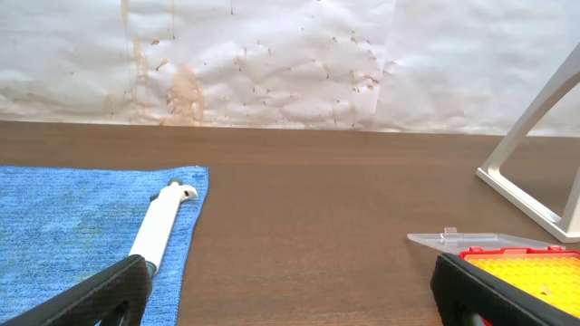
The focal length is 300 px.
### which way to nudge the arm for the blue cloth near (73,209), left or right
Left.

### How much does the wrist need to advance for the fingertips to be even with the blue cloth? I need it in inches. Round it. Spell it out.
Eight inches.

